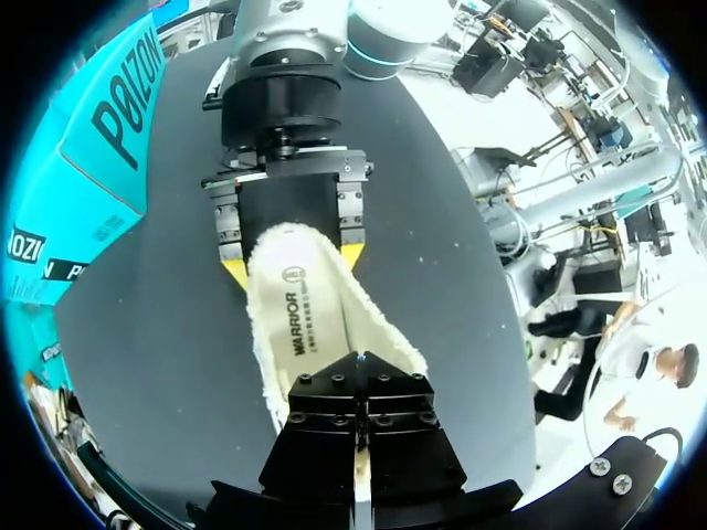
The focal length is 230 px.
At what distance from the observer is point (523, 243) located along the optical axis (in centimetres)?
83.5

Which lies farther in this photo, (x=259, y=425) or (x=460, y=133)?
(x=460, y=133)

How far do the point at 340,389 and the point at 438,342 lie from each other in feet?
0.60

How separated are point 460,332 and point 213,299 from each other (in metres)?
0.26

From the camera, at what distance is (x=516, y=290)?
2.663 feet

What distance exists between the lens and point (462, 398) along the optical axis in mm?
232

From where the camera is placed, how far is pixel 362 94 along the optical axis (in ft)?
0.85

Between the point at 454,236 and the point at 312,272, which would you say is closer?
the point at 312,272

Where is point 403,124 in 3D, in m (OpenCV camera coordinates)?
(0.060, -0.196, 0.265)

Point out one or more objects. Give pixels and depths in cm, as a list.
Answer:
- shoe (304, 331): 17.6 cm

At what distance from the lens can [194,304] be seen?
7.10 inches

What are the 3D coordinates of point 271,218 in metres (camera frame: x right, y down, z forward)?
(-0.083, -0.050, 0.209)

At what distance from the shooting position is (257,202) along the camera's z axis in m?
0.21

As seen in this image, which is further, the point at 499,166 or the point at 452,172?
the point at 499,166

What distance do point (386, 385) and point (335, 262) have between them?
0.11 meters

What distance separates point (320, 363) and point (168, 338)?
15.7 centimetres

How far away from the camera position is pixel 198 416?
0.16 metres

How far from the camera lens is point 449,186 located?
10.40 inches
